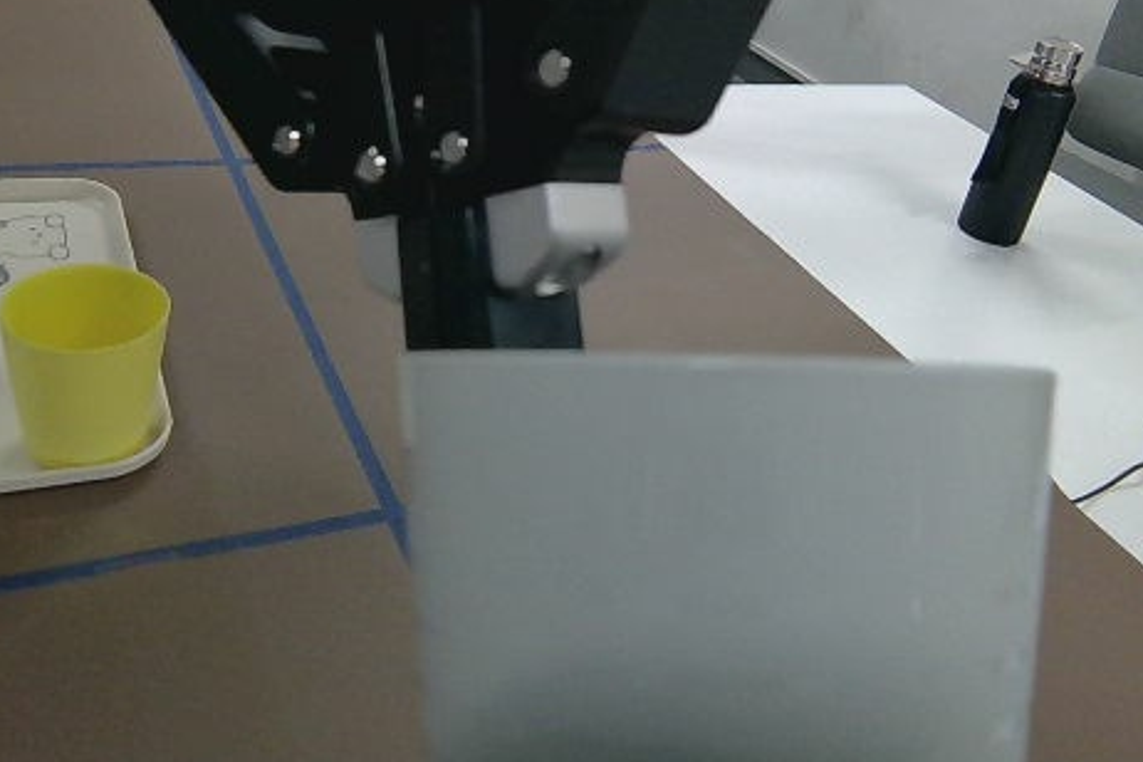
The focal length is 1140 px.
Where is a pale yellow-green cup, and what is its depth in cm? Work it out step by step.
Pixel: (82, 327)
Edge pixels: (84, 265), (84, 463)
Span in the image = 463 - 265 = 198 px
Physical span ≈ 9.8 cm
Distance = focal length × physical span / span in the image = 1140 × 9.8 / 198 = 56.4 cm
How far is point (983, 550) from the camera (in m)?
0.141
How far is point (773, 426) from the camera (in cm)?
14.3
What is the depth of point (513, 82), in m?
0.163
